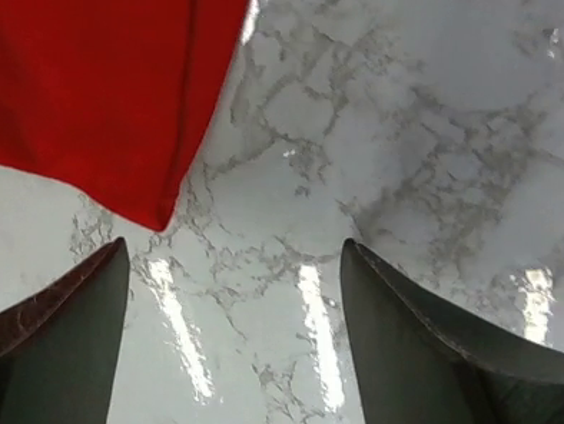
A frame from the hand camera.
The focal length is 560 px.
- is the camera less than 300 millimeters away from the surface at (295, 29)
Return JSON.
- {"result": true}
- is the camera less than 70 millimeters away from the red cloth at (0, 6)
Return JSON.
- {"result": false}
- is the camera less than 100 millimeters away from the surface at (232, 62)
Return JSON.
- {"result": false}
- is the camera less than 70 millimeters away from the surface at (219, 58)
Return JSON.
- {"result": false}
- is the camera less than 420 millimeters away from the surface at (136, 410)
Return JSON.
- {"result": true}
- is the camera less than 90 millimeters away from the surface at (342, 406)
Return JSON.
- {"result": false}
